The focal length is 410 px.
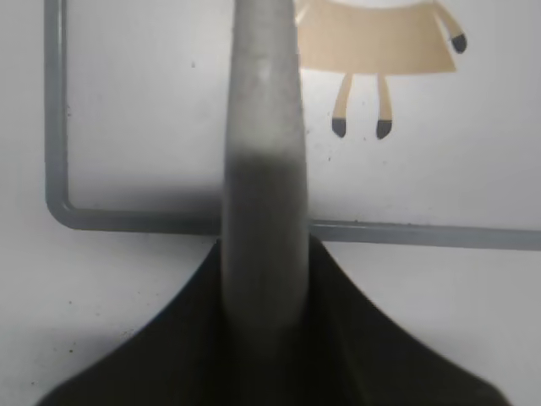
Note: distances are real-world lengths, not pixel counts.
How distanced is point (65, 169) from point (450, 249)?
0.485ft

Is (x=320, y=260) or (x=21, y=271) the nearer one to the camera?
(x=320, y=260)

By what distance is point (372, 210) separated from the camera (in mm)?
152

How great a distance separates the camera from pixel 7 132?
159mm

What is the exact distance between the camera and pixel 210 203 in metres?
0.155

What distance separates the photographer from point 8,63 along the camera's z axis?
157 millimetres

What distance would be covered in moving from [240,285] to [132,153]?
0.085 m

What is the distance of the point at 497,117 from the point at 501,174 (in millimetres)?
20

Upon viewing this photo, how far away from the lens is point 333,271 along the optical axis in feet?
0.329

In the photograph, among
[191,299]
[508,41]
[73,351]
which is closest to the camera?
[191,299]

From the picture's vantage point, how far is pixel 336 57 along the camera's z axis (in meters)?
0.147

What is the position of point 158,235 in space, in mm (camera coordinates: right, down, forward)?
(-45, 19, 163)

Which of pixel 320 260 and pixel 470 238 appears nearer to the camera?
pixel 320 260

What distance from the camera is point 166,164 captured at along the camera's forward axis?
0.154 meters

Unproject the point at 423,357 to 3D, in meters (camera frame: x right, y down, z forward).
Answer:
(0.024, 0.027, 0.066)

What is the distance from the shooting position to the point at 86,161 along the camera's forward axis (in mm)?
155

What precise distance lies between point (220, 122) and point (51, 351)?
4.52 inches

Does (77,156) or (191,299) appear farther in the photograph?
(77,156)

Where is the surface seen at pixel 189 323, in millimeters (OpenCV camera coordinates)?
(-15, 26, 78)

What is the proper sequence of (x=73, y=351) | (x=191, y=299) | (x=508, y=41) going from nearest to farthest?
(x=191, y=299) → (x=508, y=41) → (x=73, y=351)

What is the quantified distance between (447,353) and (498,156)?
78mm

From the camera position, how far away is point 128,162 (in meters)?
0.155

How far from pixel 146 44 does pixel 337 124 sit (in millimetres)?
75
